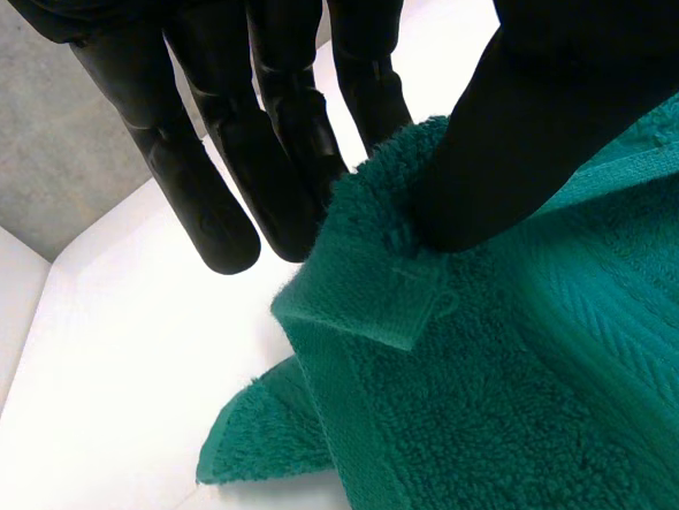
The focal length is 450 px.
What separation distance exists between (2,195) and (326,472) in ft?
2.062

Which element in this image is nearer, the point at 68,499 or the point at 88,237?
the point at 68,499

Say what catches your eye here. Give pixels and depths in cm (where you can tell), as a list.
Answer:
- table (117, 367): 31.1 cm
- towel (533, 400)

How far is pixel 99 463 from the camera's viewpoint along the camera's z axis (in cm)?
24.6

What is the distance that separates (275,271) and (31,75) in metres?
0.481

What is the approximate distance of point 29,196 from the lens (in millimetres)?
605

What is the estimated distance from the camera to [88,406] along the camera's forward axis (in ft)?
0.972

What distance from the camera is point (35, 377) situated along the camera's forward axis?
0.383m

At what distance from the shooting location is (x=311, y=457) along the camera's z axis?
17.0 cm

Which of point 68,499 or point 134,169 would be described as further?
point 134,169

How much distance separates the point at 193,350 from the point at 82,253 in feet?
1.254

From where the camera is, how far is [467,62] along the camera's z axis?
36.5cm

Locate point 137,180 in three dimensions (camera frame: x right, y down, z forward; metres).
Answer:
(-0.285, -0.106, 0.645)

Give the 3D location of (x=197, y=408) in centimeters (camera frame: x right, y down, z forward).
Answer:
(-7.3, 7.9, 23.2)

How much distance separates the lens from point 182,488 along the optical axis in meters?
0.198

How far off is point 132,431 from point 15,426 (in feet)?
0.522

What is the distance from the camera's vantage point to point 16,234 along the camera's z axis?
617 mm

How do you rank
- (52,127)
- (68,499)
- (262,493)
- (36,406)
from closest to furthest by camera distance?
(262,493), (68,499), (36,406), (52,127)
